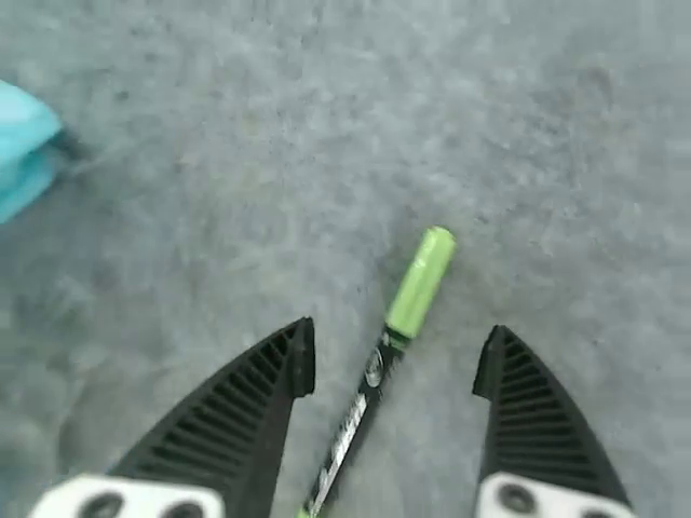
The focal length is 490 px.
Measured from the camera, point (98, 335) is 0.171 metres away.
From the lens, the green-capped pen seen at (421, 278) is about 0.179 metres away.
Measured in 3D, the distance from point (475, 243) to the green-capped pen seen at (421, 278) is 0.031 metres.
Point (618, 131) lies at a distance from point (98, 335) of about 0.217 metres.
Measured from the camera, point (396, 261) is 0.188 metres away.
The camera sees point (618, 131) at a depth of 0.204 metres.
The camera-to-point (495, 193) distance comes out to 0.195 metres.
